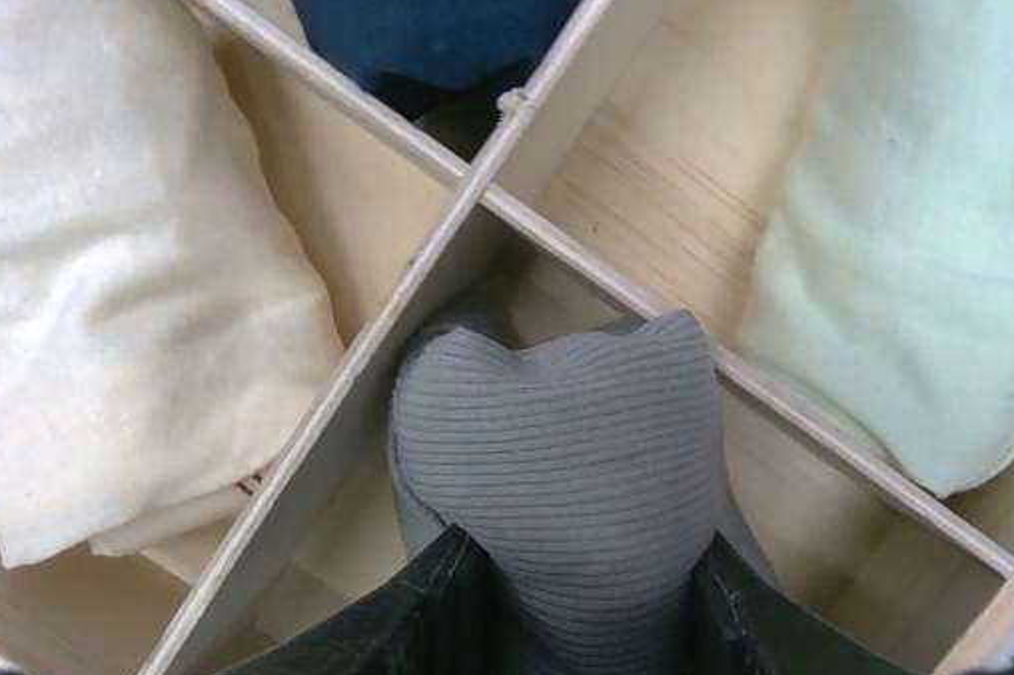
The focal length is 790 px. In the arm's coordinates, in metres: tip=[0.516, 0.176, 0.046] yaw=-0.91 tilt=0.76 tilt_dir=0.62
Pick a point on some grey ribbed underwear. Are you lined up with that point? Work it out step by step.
Grey ribbed underwear: at (557, 432)
Where the gripper would land if lowered straight down: (590, 537)
Gap right in the picture ≈ -0.004 m
Gap up in the picture ≈ 0.022 m
Picture right, in the arm's axes = (cos(yaw), sin(yaw)) = (cos(-0.91), sin(-0.91)) = (0.614, -0.790)
Picture up, in the arm's axes = (-sin(yaw), cos(yaw)) = (0.790, 0.614)
Move = gap right × picture right + gap up × picture up = -0.004 × (0.614, -0.790) + 0.022 × (0.790, 0.614) = (0.015, 0.017) m
Goal = tip + move = (0.516, 0.176) + (0.015, 0.017) = (0.531, 0.193) m
Distance to move = √(0.015² + 0.017²) = 0.023 m
Lined up (within 0.02 m)? 0.023 ≥ 0.02, so no
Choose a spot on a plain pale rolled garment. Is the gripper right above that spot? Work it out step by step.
Plain pale rolled garment: at (955, 212)
Where the gripper would land if lowered straight down: (590, 537)
Gap right in the picture ≈ 0.060 m
Gap up in the picture ≈ 0.056 m
Picture right, in the arm's axes = (cos(yaw), sin(yaw)) = (cos(-0.91), sin(-0.91)) = (0.614, -0.790)
Picture up, in the arm's axes = (-sin(yaw), cos(yaw)) = (0.790, 0.614)
Move = gap right × picture right + gap up × picture up = 0.060 × (0.614, -0.790) + 0.056 × (0.790, 0.614) = (0.081, -0.013) m
Goal = tip + move = (0.516, 0.176) + (0.081, -0.013) = (0.597, 0.163) m
Distance to move = √(0.081² + (-0.013)²) = 0.082 m
Lined up (within 0.02 m)? 0.082 ≥ 0.02, so no
